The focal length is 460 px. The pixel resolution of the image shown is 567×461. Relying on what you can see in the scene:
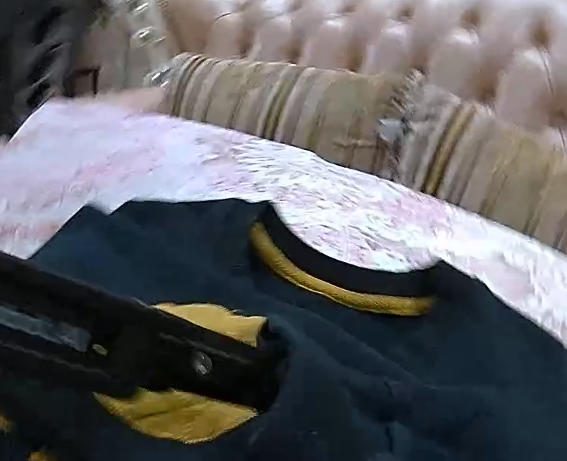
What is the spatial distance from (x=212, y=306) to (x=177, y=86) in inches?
31.63

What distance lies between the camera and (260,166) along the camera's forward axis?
461 mm

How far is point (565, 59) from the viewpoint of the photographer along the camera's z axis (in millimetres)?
660

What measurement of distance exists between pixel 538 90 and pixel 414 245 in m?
0.539

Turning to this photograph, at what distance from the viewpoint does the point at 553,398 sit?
0.537ft

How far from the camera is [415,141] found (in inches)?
26.47

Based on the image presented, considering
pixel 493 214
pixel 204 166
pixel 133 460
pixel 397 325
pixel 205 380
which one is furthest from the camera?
pixel 493 214

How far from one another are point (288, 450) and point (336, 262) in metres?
0.169

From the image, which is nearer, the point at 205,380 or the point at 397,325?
the point at 205,380

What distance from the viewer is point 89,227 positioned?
0.279 metres

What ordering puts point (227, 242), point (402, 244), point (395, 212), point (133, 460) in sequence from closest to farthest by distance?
point (133, 460) < point (227, 242) < point (402, 244) < point (395, 212)

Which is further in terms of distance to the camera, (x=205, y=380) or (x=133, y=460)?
(x=133, y=460)

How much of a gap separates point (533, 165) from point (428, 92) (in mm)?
203

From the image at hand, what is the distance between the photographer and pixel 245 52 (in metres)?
1.016

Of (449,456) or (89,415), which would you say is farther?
(89,415)

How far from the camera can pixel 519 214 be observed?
1.859 ft

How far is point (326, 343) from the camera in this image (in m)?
0.199

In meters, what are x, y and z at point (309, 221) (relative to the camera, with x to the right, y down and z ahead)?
(0.020, -0.007, 0.355)

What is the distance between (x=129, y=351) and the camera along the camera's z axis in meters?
0.099

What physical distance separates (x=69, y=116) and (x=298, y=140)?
367 millimetres

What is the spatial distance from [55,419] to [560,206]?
2.011 ft

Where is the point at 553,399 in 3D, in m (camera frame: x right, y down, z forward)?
(0.114, 0.066, 0.162)

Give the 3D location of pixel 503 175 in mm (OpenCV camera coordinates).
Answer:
(297, -89, 590)
